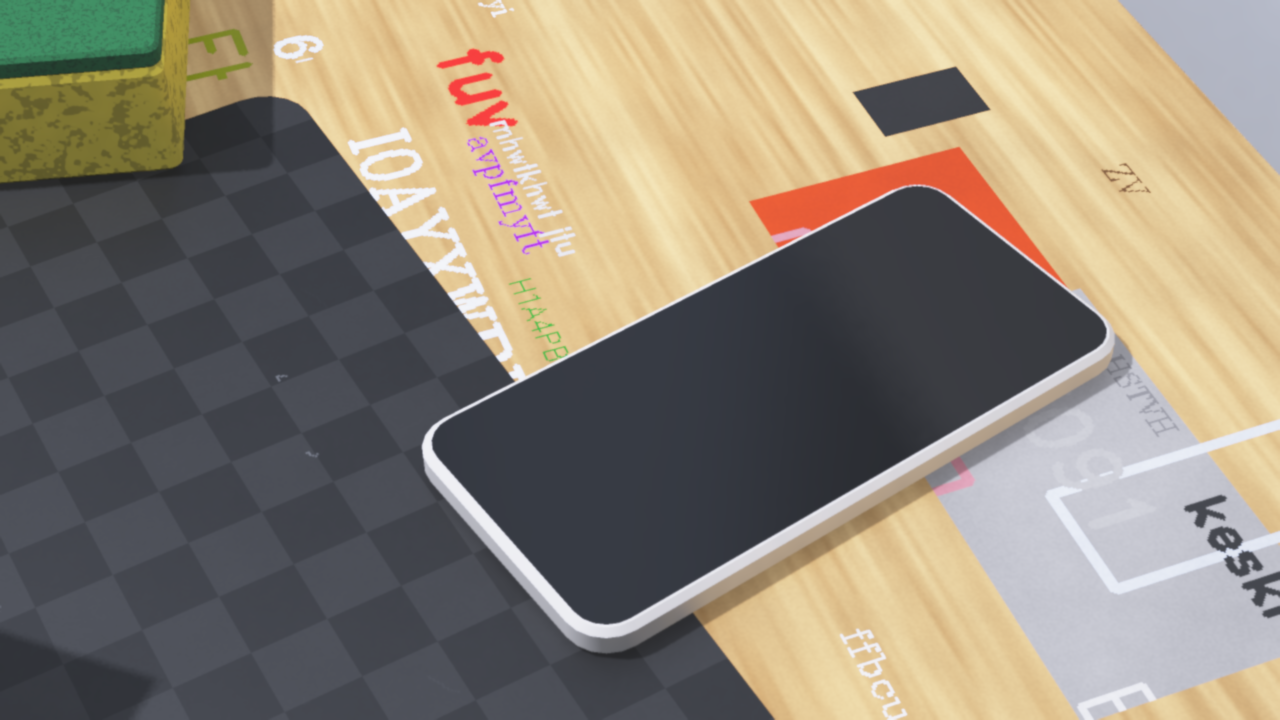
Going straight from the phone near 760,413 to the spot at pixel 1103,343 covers 0.080m.
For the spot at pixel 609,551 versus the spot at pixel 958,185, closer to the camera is the spot at pixel 609,551.
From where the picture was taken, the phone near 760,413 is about 0.458m away.
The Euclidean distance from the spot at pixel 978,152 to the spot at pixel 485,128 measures 0.126m.
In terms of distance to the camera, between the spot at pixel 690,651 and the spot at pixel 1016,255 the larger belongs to the spot at pixel 1016,255.
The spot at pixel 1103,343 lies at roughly 0.472m from the camera.
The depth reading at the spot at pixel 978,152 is 0.533m.
